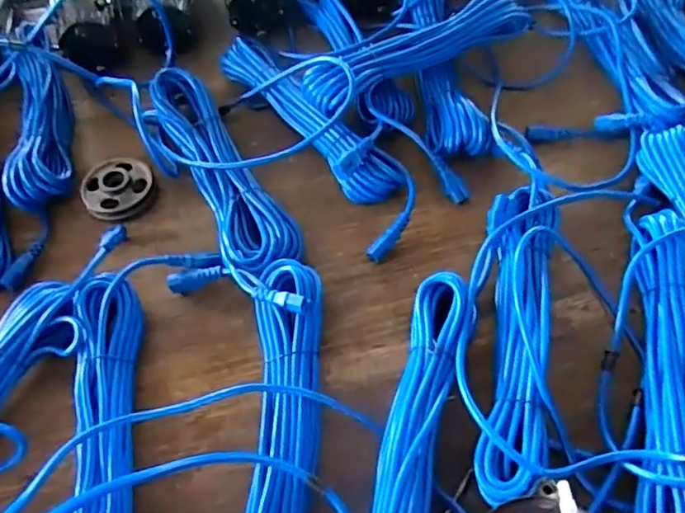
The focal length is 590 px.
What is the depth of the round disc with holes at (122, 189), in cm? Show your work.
Endpoints: (79, 189), (156, 190)
Real span ~ 9.7 cm
Span in pixels = sqrt((156 - 79)**2 + (190 - 189)**2) = 77 px
Depth = focal length * real span / span in pixels = 590 * 9.7 / 77 = 74.3 cm
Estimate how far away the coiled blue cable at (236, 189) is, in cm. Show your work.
Endpoints: (157, 72), (282, 258)
Real span ~ 28.1 cm
Span in pixels = sqrt((282 - 157)**2 + (258 - 72)**2) = 224 px
Depth = focal length * real span / span in pixels = 590 * 28.1 / 224 = 74.0 cm
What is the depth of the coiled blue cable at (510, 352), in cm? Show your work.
Endpoints: (522, 188), (510, 499)
Real span ~ 31.5 cm
Span in pixels = sqrt((522 - 510)**2 + (499 - 188)**2) = 311 px
Depth = focal length * real span / span in pixels = 590 * 31.5 / 311 = 59.8 cm
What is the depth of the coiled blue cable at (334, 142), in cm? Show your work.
Endpoints: (232, 43), (387, 198)
Real span ~ 28.9 cm
Span in pixels = sqrt((387 - 232)**2 + (198 - 43)**2) = 219 px
Depth = focal length * real span / span in pixels = 590 * 28.9 / 219 = 77.9 cm
